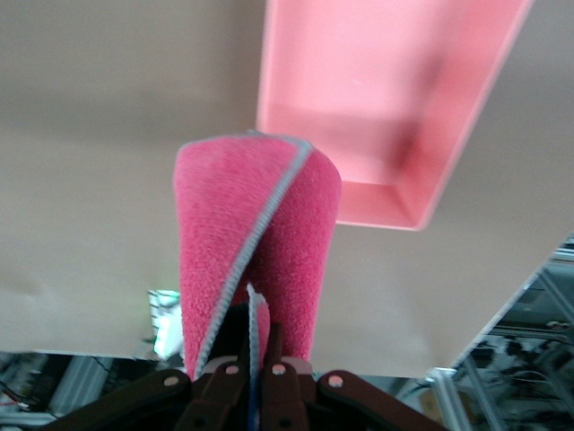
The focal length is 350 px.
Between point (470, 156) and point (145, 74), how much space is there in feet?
1.584

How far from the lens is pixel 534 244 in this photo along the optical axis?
25.55 inches

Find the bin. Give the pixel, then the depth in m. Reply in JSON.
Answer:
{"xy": [387, 100], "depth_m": 0.476}

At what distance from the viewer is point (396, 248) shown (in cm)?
64.9

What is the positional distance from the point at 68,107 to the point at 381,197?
464mm

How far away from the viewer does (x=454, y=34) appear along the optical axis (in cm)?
42.9

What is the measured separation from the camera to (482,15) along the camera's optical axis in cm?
38.3

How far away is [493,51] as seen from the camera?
0.363 meters

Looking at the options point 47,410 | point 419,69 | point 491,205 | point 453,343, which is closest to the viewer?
point 419,69

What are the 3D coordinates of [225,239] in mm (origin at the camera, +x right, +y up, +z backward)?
(-32, -11, -174)

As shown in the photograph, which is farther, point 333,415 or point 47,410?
point 47,410

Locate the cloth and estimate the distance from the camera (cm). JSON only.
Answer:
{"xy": [259, 241], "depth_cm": 18.2}

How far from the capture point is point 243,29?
1.375ft

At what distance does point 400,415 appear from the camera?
94mm

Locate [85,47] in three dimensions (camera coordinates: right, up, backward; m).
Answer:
(-0.253, 0.211, -0.427)

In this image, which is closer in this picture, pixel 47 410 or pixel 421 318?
pixel 421 318

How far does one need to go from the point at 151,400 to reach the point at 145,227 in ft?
1.796

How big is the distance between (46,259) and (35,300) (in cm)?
13.7

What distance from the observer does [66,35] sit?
0.418 metres
